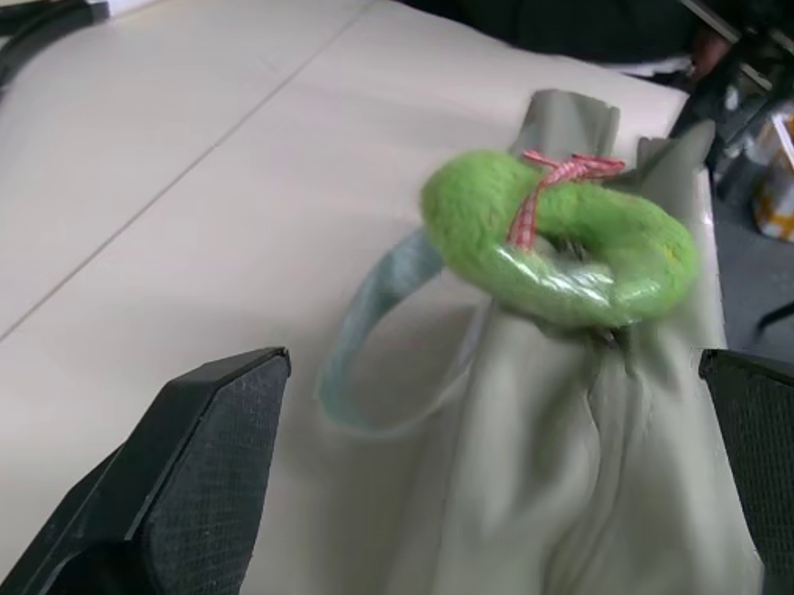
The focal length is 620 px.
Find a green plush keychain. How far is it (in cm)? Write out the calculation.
Position in the image: (635, 270)
Opposite edges: (428, 232), (697, 250)
Apparent span = √((697 − 428)² + (250 − 232)²) = 270 px
Real span ≈ 7.3 cm
Distance from the camera = focal length × real span ÷ apparent span = 620 × 7.3 ÷ 270 = 16.8 cm
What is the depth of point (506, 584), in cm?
15.4
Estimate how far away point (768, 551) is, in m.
0.08
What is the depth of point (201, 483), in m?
0.07
